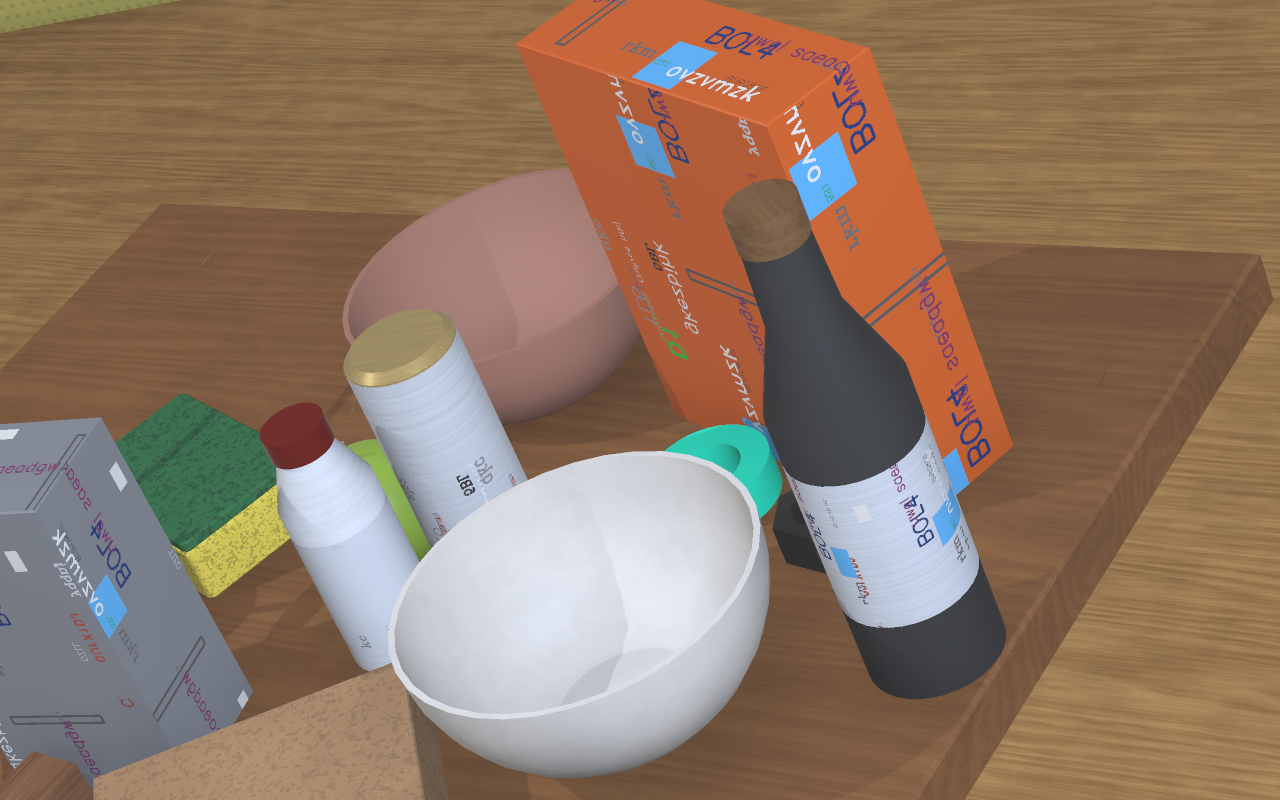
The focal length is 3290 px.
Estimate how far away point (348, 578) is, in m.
1.453
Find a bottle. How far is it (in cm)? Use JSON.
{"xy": [863, 463], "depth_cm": 127.4}
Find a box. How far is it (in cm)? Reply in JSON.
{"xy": [719, 129], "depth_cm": 135.1}
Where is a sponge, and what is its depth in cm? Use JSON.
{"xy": [207, 490], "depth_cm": 158.8}
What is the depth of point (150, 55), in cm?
426.4
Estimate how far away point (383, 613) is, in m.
1.465
